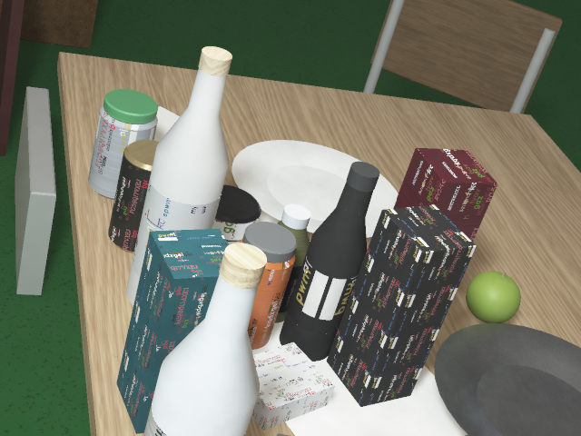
| lens-to-surface at column 110, row 159 distance | 1.2 meters |
| the plate at column 303, row 180 ↔ the box at column 288, row 386 distance | 0.5 meters |
| distance the surface at column 255, row 70 to the bottle at column 213, row 360 | 3.1 meters |
| the box at column 288, row 386 depth estimate | 1.0 meters |
| the surface at column 312, row 173 depth from viewpoint | 1.4 meters |
| the bottle at column 213, row 360 observed depth | 0.7 meters |
